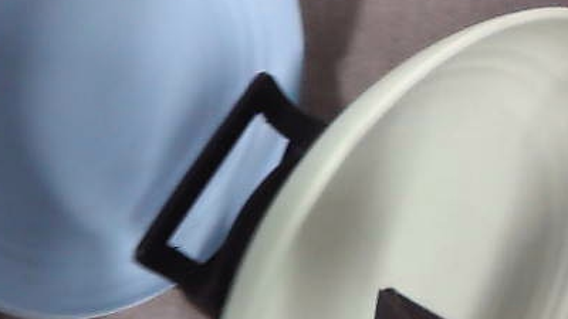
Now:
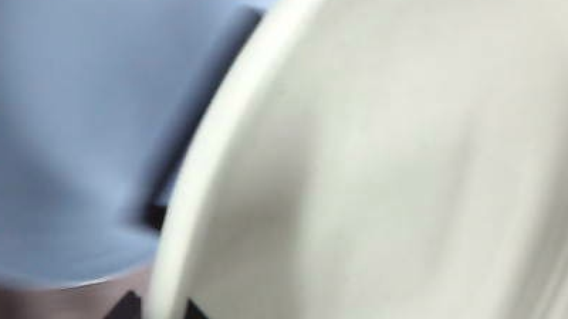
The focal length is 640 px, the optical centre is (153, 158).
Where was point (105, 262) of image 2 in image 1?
[110, 296]
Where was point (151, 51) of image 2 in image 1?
[161, 105]
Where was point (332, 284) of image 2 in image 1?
[326, 308]
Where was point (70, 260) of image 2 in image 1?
[78, 291]
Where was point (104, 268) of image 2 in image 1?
[108, 301]
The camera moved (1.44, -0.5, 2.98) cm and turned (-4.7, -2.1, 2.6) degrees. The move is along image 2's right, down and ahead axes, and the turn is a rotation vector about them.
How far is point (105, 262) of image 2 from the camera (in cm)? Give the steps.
Match in image 1: (110, 296)
Lens distortion: small
Corrected for the turn = (110, 296) rotated by (4.7, 2.1, -2.6) degrees = (139, 243)
Parallax in x = 139 − 105 = 34 px
Pixels from centre = 139 − 153 = -14 px
Depth = (focal length × move right − pixels from centre × move ahead) / parallax = (640 × 1.44 − (-14) × 2.98) / 34 = (921.6 − (-41.72)) / 34 = 963.32 / 34 = 28.3 cm
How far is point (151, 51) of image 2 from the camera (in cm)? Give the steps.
Match in image 1: (161, 105)
Lens distortion: small
Corrected for the turn = (161, 105) rotated by (4.7, 2.1, -2.6) degrees = (181, 51)
Parallax in x = 181 − 151 = 30 px
Pixels from centre = 181 − 153 = 28 px
Depth = (focal length × move right − pixels from centre × move ahead) / parallax = (640 × 1.44 − 28 × 2.98) / 30 = (921.6 − 83.44) / 30 = 838.16 / 30 = 27.9 cm
